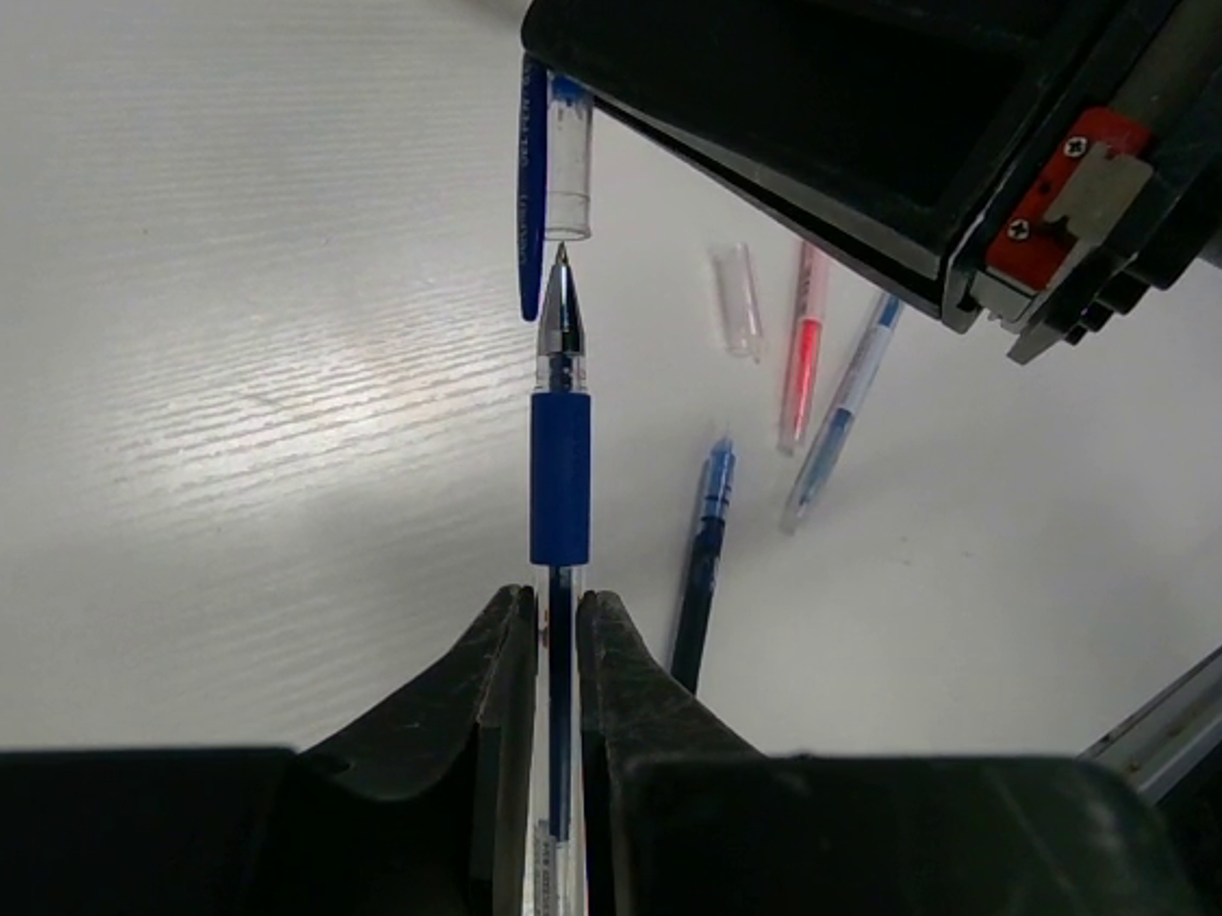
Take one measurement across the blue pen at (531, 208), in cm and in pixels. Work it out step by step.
Physical size ≈ 4.3 cm
Opposite edges: (531, 57), (531, 320)
Apparent size = 320 - 57 = 263 px
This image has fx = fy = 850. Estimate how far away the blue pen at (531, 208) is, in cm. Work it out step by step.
Distance = focal length · physical size / apparent size = 850 · 4.3 / 263 = 13.9 cm
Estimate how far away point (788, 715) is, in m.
0.294
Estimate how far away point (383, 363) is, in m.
0.260
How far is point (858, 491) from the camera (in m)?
0.333
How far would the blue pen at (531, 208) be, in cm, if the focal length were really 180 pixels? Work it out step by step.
Distance = focal length · physical size / apparent size = 180 · 4.3 / 263 = 2.9 cm
